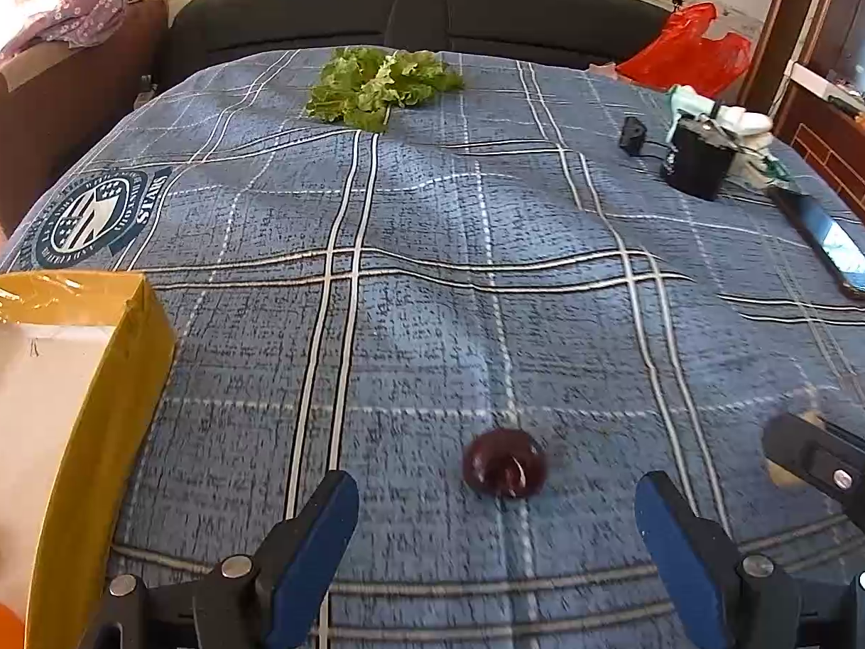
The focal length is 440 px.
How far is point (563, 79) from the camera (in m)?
0.437
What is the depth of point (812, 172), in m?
0.420
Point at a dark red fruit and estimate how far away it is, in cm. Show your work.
Pixel: (505, 462)
Opposite edges: (463, 462), (546, 462)
Span in the image = 546 - 463 = 83 px
Real span: about 2.7 cm
Distance = focal length * real span / span in the image = 440 * 2.7 / 83 = 14.3 cm
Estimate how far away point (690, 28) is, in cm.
73.4
